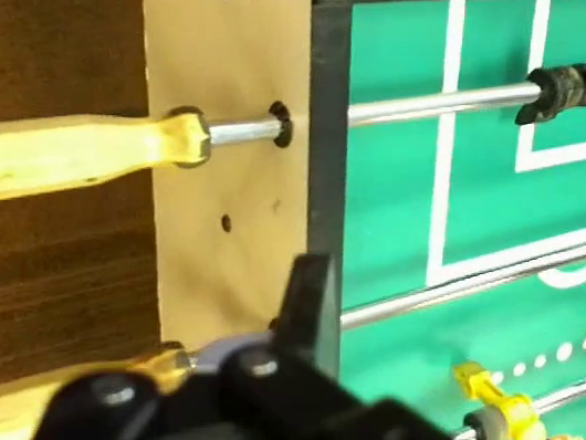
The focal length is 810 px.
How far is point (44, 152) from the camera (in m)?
0.412
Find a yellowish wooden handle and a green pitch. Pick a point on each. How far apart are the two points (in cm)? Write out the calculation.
Yellowish wooden handle: pixel (24, 156), depth ≈ 40.7 cm
Green pitch: pixel (472, 187), depth ≈ 72.2 cm
Offset in the image plane ≈ 25.4 cm
Depth offset = 72.2 - 40.7 = 31.5 cm
Total distance = sqrt(offset in the image plane^2 + depth offset^2) = sqrt(25.4^2 + 31.5^2) = 40.5 cm
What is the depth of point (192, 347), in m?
0.728
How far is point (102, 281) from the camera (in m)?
1.543
